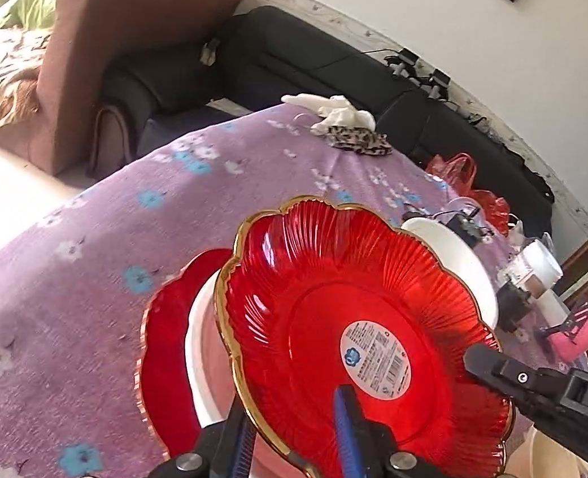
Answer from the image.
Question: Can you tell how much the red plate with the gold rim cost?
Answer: I can't tell what the plate cost from this photo.

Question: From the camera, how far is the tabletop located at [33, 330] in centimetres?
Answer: 16.1 cm.

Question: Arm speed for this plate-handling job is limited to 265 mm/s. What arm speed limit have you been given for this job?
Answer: My arm speed is limited to 265 mm/s.

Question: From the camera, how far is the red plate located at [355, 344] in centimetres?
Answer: 16.4 cm.

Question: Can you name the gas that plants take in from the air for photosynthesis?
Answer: Carbon dioxide

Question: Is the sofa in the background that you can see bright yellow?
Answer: No, the sofa is black.

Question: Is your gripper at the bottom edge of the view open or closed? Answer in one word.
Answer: Open

